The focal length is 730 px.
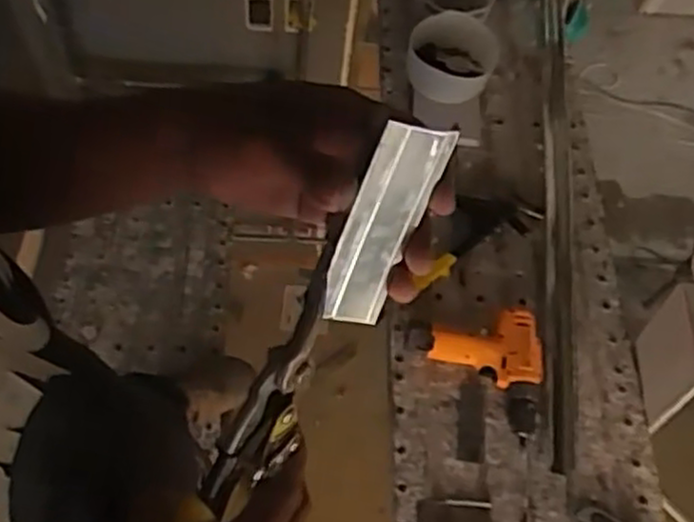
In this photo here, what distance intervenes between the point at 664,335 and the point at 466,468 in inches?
14.88

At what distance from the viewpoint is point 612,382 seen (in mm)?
1163

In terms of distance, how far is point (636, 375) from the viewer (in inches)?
46.61

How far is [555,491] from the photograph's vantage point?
42.35 inches

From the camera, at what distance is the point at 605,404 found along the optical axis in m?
1.152

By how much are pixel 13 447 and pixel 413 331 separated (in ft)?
2.794

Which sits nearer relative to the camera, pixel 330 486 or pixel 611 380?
pixel 611 380

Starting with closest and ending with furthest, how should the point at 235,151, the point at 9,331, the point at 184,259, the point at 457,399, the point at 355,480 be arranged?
the point at 9,331 → the point at 235,151 → the point at 457,399 → the point at 184,259 → the point at 355,480

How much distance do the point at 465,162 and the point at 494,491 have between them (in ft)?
1.845

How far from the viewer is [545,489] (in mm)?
1077

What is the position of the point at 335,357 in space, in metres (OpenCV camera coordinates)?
(-0.049, 0.383, 2.937)

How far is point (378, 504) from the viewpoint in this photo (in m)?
2.737

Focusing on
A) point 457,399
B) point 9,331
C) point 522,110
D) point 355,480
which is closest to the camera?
point 9,331

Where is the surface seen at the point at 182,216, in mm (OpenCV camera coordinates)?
(-392, -105, 1704)

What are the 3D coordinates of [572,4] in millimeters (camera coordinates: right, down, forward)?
(496, -565, 1595)

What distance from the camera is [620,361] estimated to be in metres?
1.176

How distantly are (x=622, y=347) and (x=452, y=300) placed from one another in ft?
0.886

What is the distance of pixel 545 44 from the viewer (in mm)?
1459

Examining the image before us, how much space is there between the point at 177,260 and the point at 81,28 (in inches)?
24.77

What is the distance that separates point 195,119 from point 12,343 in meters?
0.145

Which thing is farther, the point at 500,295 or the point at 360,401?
the point at 360,401

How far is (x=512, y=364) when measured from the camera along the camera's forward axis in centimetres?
112.0
